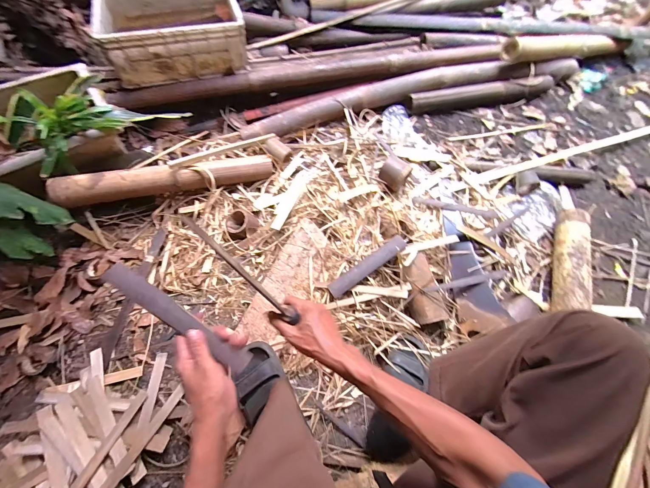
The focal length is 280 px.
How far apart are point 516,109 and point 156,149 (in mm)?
1350

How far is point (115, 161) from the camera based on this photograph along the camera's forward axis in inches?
34.63

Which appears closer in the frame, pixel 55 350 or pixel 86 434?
pixel 86 434

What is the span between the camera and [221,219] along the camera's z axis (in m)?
0.819

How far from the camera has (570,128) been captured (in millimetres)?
1016

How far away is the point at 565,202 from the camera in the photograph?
89.1 cm

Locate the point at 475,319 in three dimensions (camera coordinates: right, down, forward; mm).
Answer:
(363, 183, 679)

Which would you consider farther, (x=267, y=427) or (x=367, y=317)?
(x=367, y=317)

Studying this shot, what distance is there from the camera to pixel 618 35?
1.139 m

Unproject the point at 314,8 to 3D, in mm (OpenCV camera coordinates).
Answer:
(-41, -931, 1113)

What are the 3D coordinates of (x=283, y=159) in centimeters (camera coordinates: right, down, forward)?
(-13.2, -26.8, 89.4)

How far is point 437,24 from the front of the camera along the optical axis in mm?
1098

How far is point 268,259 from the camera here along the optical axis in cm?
78.7

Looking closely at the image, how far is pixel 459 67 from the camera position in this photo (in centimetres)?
101.6

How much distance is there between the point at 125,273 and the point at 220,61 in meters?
0.817

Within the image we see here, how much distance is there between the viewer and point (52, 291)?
755 mm

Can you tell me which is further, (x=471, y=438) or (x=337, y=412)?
(x=337, y=412)

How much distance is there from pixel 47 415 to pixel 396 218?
0.894m

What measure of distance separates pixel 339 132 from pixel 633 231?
3.186 feet

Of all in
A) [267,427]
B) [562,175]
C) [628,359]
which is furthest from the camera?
[562,175]

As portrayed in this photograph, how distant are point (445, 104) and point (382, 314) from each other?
0.804m

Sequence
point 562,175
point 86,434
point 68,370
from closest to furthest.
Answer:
1. point 86,434
2. point 68,370
3. point 562,175

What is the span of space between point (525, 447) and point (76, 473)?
0.780 meters
